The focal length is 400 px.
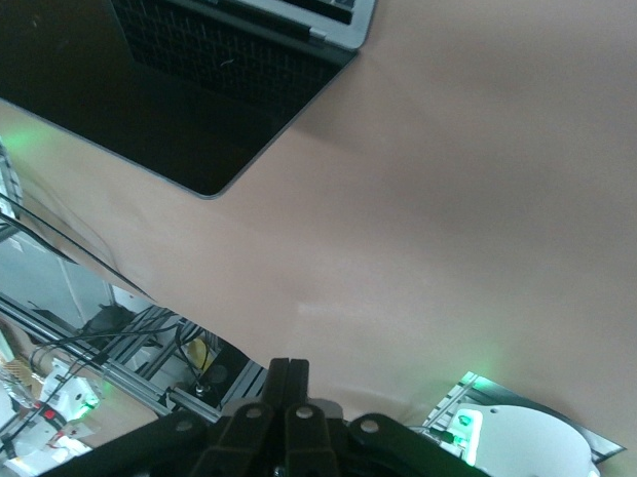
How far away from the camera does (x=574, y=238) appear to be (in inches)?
13.89

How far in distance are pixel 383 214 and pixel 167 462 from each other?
0.353 metres

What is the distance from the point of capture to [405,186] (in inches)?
15.52

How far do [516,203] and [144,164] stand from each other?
30.7 centimetres

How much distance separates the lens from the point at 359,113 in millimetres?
370

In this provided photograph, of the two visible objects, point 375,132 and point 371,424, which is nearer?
point 371,424

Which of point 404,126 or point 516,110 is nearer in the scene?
point 516,110

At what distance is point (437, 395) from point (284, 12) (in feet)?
1.709

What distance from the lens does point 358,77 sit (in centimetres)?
35.1

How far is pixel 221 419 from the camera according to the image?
122mm

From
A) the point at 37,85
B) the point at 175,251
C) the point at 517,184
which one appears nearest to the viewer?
the point at 37,85

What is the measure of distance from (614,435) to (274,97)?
1.788ft

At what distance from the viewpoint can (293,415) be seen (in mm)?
115

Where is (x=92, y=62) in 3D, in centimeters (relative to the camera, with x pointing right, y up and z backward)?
(-15.7, 12.3, -27.4)

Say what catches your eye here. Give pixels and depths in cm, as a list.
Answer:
- laptop [213,84]: 27.8 cm

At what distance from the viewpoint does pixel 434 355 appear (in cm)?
52.3

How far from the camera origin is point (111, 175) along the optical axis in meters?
0.593

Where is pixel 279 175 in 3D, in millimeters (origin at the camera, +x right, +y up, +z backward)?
(-44, 71, -454)
